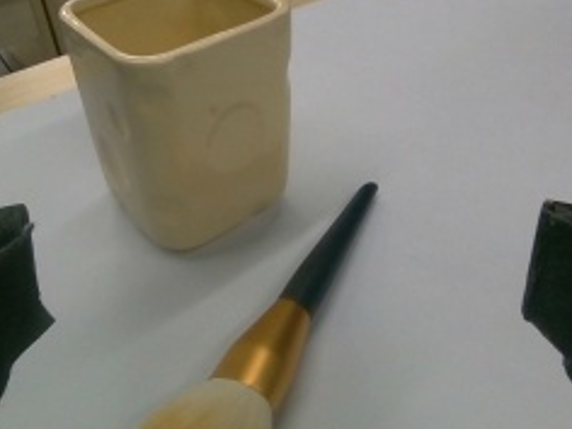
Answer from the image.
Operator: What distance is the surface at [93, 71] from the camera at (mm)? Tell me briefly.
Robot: Depth: 206 mm.
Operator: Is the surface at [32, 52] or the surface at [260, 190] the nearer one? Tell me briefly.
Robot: Should be the surface at [260, 190].
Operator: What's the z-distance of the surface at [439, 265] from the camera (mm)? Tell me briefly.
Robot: About 259 mm from the camera.
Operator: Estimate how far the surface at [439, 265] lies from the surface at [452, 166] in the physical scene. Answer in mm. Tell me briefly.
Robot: They're about 77 mm apart.
